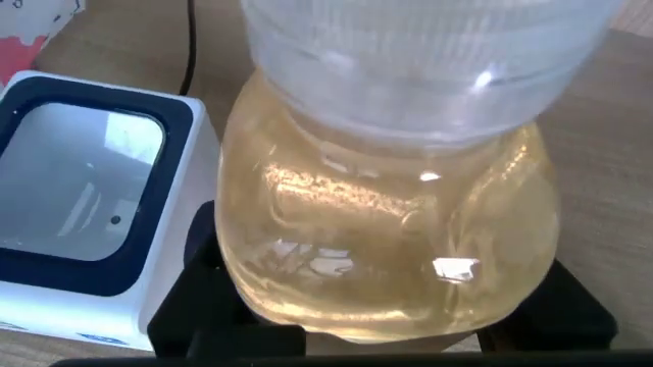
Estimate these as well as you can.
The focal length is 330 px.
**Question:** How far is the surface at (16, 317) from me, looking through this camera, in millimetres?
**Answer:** I'd estimate 125 millimetres.

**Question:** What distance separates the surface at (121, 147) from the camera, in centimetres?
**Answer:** 15.7 centimetres.

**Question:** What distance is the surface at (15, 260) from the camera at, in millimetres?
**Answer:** Close to 129 millimetres.

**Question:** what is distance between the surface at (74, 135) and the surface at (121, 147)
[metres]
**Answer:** 0.024 metres

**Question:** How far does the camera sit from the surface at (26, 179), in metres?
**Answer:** Depth: 0.143 metres.

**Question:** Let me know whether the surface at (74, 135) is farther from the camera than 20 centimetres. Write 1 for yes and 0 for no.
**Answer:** 0

